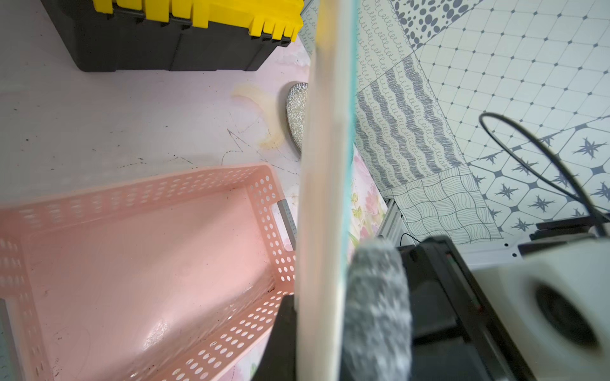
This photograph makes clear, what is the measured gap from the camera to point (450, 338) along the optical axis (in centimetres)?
11.2

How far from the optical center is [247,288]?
34.5 centimetres

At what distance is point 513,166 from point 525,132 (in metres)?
0.090

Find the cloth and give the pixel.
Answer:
[376,313]

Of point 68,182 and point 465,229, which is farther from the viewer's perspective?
point 465,229

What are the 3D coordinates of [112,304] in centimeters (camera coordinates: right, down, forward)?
(-21.2, 12.6, 24.1)

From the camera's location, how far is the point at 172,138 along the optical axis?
0.338m

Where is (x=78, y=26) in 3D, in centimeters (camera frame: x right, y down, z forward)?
(-23.9, -16.0, 22.8)

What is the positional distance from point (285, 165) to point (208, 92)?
200 mm

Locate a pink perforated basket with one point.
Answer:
(264, 197)

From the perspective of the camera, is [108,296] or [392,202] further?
[392,202]

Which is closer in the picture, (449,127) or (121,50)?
(121,50)

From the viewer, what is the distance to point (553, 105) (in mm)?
506

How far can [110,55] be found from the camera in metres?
0.279

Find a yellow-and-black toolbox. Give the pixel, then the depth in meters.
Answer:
(165, 32), 0.283 meters

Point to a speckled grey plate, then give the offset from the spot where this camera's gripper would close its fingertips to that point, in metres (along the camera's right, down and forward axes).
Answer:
[297,112], offset (-0.010, -0.231, 0.465)

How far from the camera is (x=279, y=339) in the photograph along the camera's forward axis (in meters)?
0.068

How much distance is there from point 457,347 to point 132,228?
337mm

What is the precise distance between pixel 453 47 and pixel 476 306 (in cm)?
67.9

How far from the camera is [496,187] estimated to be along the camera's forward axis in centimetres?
63.4

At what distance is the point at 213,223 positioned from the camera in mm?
340
